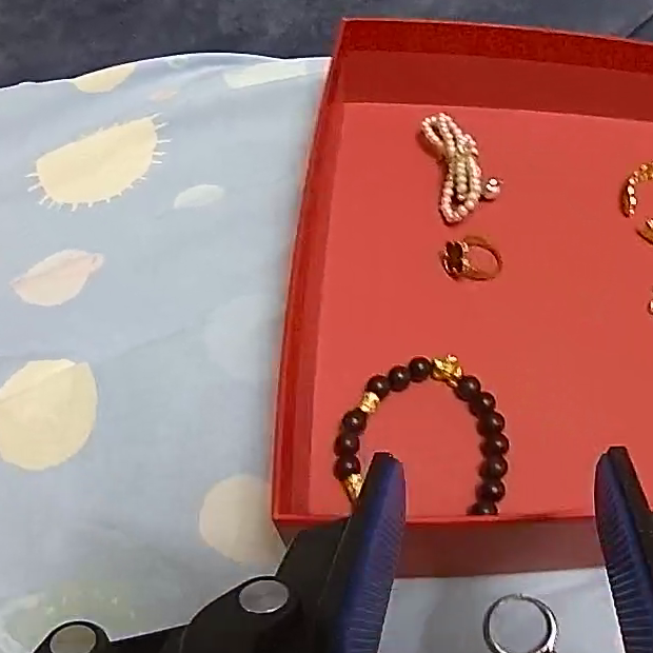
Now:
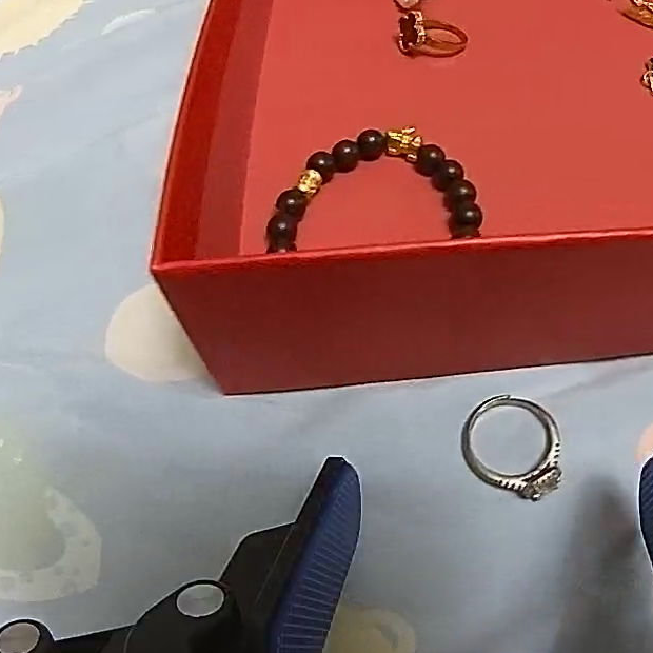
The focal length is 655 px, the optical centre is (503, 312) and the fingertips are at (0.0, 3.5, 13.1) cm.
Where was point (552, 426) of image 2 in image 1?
[552, 619]
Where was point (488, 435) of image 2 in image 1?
[503, 622]
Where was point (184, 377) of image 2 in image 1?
[268, 561]
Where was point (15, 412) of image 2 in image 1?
[121, 574]
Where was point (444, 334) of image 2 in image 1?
[480, 557]
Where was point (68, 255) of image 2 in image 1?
[160, 441]
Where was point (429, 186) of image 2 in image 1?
[466, 411]
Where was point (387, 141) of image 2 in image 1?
[433, 369]
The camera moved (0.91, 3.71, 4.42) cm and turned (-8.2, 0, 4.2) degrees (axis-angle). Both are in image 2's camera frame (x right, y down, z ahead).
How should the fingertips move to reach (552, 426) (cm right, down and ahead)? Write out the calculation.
Match in image 1: (552, 619)
Lens distortion: too large to triangulate
Estimated depth ≈ 14.1 cm
Right of the camera = (x - centre x) * depth / focal length = (552 - 503) * 14.1 / 655 = 1.1 cm
Down from the camera = (y - centre y) * depth / focal length = (426 - 312) * 14.1 / 655 = 2.5 cm
From the fingertips = (right, down, depth) - fingertips = (1.1, 2.5, 14.1) - (0.0, 3.5, 13.1) = (1.1, -1.0, 1.0) cm
If I closed now, would that point be between the fingertips? maybe
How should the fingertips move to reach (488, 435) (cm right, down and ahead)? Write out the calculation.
Match in image 1: (503, 622)
Lens distortion: too large to triangulate
Estimated depth ≈ 14.1 cm
Right of the camera = (x - centre x) * depth / focal length = (488 - 503) * 14.1 / 655 = -0.3 cm
Down from the camera = (y - centre y) * depth / focal length = (435 - 312) * 14.1 / 655 = 2.6 cm
From the fingertips = (right, down, depth) - fingertips = (-0.3, 2.6, 14.1) - (0.0, 3.5, 13.1) = (-0.3, -0.9, 1.0) cm
If I closed now, would that point be between the fingertips? maybe
